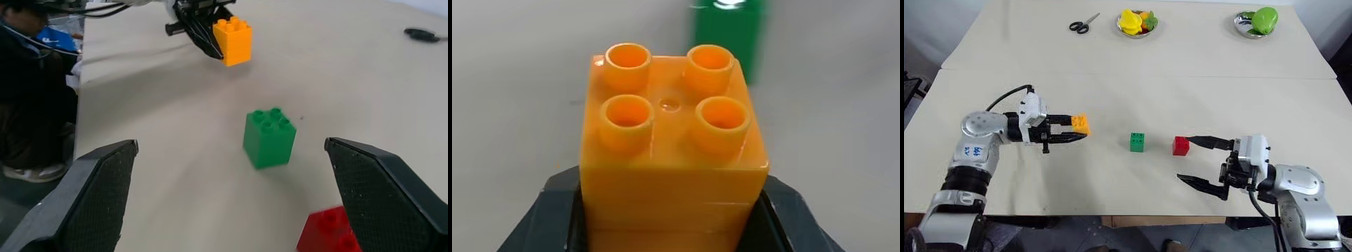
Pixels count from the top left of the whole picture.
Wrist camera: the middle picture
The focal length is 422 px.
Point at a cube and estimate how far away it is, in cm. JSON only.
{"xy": [669, 162], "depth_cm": 7.4}
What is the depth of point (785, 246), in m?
0.068
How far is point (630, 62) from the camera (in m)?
0.089
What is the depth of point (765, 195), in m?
0.079
